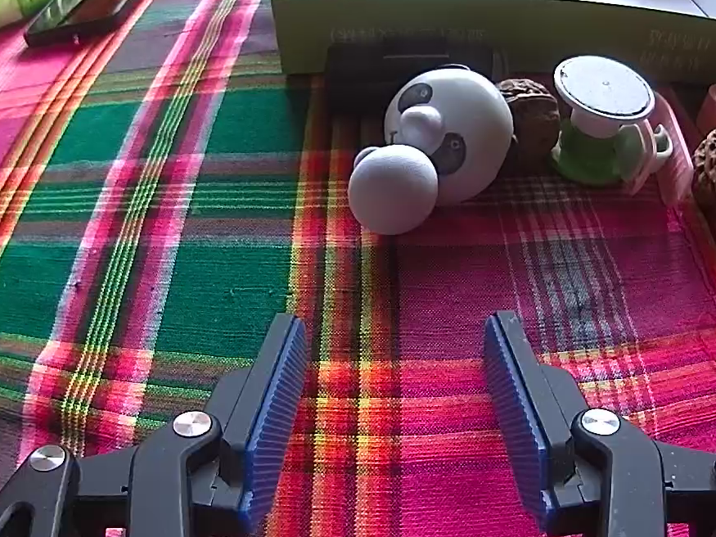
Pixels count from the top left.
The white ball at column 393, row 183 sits 13.5 centimetres from the camera.
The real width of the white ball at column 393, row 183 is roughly 2.4 centimetres.
